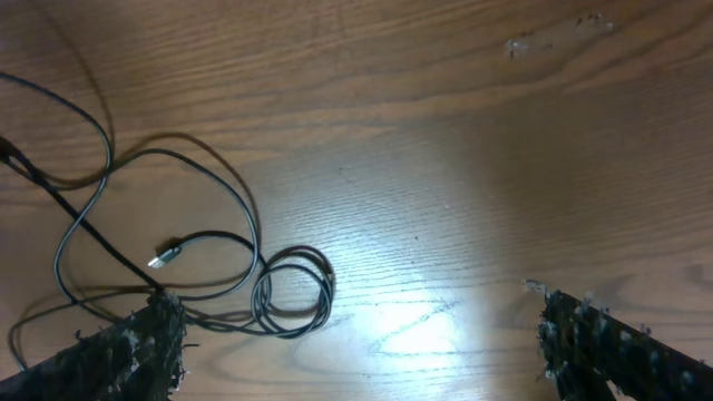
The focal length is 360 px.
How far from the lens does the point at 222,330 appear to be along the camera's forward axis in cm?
39.4

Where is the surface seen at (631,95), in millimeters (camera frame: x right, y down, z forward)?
(229, -85, 295)

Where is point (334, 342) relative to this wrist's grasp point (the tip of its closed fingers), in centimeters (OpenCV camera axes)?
(-2.0, 12.0, 29.3)

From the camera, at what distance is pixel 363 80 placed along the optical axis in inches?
12.21

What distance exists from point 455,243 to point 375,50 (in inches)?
7.43

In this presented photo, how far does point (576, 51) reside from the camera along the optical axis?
29.0cm

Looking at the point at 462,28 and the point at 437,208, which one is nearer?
the point at 462,28

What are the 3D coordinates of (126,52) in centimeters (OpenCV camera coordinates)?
(-20.3, -13.0, 32.1)

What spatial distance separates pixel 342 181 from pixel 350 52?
0.366 ft

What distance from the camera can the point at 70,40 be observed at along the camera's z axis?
32.2cm

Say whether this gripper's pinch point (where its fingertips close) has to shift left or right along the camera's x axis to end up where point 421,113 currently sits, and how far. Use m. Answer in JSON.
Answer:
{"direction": "right", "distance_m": 0.060}

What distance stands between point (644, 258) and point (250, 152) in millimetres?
380

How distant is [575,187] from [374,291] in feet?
0.687

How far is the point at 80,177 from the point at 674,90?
54.2cm

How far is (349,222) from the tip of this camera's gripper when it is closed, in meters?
0.253

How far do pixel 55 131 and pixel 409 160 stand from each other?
342 millimetres

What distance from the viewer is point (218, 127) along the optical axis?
0.332 metres

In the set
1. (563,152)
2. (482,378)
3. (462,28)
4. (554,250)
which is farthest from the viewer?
(482,378)

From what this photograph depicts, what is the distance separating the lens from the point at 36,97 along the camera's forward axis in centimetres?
33.9

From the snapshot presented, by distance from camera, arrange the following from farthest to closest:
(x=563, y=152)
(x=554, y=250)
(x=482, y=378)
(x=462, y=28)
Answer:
(x=482, y=378) > (x=554, y=250) > (x=563, y=152) > (x=462, y=28)

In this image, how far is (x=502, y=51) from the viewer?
29.4cm

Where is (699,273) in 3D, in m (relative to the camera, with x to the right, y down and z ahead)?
(0.320, 0.069, 0.332)

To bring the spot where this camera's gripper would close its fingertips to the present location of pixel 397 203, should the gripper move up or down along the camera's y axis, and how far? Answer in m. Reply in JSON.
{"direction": "up", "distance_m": 0.030}

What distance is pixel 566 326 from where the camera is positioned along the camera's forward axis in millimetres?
82

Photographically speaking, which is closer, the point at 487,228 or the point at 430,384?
the point at 487,228

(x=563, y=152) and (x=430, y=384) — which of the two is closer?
(x=563, y=152)

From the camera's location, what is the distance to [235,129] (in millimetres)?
332
